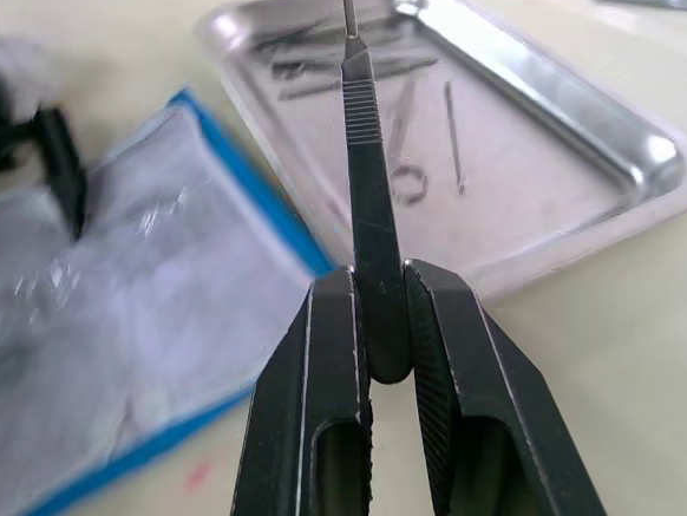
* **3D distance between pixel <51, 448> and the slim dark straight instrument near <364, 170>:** 15 cm
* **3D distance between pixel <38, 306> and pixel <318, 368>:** 18 cm
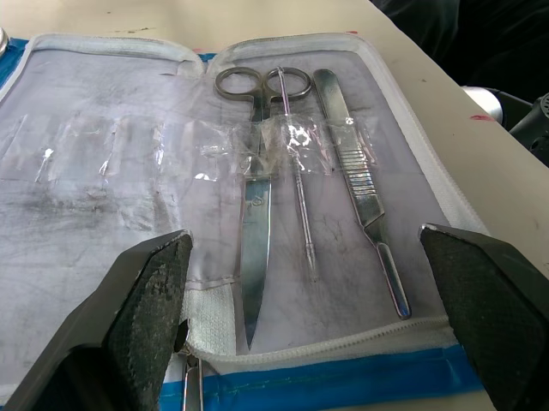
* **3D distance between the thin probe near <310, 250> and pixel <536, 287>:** 6 cm
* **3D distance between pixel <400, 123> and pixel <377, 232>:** 5 cm
